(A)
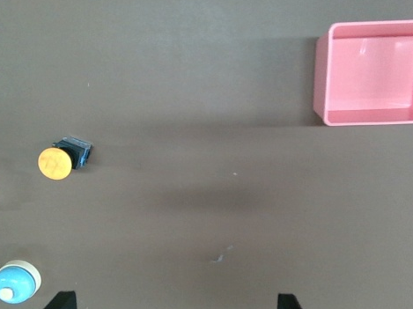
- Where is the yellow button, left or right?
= left
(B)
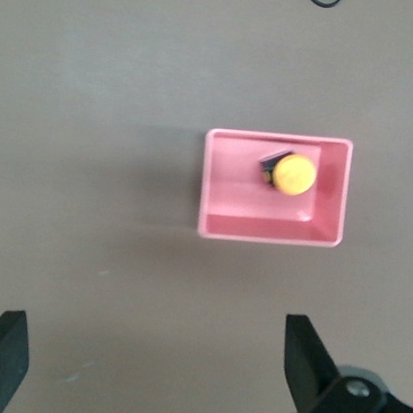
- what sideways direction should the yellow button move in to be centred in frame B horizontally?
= left
